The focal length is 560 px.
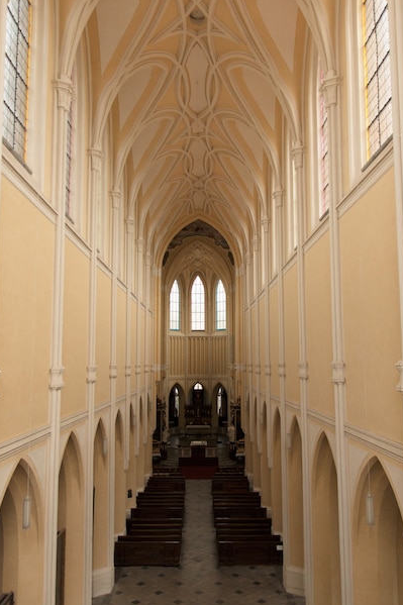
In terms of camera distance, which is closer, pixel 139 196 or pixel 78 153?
pixel 78 153

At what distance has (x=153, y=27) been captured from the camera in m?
15.7

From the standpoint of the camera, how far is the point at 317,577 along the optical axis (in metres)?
13.4

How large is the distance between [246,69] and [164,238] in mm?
17744

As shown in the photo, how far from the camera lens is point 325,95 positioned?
1177 centimetres

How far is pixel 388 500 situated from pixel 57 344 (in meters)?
6.77

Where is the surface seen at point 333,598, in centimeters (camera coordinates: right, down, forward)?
(294, 658, 1246)

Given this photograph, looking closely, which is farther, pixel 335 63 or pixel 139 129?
pixel 139 129

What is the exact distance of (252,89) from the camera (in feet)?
62.7

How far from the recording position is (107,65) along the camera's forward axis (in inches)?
611

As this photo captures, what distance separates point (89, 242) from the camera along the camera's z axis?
14648 millimetres

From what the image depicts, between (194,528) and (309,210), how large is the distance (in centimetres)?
1485

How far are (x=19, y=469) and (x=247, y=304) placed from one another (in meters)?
22.1

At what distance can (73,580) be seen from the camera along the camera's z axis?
43.6 ft

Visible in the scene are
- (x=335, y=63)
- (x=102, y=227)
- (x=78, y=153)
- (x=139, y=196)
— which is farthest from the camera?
(x=139, y=196)

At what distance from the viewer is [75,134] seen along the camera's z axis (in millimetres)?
14182

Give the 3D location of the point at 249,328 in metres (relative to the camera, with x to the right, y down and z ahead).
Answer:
(2.54, 1.38, 29.37)

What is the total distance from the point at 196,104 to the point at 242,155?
3.02 metres

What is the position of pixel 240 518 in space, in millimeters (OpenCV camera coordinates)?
(1515, 8315, 21549)

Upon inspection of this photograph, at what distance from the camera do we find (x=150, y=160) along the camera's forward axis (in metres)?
23.3

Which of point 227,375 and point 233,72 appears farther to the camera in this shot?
point 227,375

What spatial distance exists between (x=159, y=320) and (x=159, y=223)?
807cm

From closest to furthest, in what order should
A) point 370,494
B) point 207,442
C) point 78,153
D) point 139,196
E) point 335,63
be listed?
1. point 370,494
2. point 335,63
3. point 78,153
4. point 139,196
5. point 207,442
